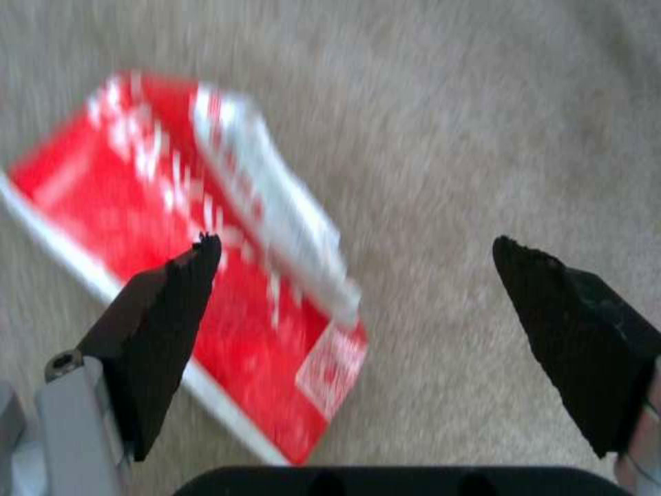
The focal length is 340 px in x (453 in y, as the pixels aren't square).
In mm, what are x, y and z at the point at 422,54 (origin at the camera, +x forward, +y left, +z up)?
(231, -62, 101)

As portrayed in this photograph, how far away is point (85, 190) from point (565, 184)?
353 millimetres

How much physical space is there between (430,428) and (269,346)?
118mm

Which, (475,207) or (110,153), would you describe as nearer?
(110,153)

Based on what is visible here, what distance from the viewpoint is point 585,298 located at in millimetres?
85

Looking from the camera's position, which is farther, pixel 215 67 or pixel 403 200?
pixel 403 200

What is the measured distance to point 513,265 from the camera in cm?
11.0

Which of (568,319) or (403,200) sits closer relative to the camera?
(568,319)

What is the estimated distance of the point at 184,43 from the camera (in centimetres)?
15.9

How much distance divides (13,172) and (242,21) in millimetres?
111

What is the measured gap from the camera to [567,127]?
30.9cm

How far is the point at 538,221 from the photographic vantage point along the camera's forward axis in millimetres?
277

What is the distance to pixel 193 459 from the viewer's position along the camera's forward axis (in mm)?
147

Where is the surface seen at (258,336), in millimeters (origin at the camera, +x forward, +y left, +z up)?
(152, 34, -30)

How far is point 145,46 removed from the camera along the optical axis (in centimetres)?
15.1

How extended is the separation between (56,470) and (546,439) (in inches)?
12.07

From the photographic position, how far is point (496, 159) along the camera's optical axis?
0.258 m
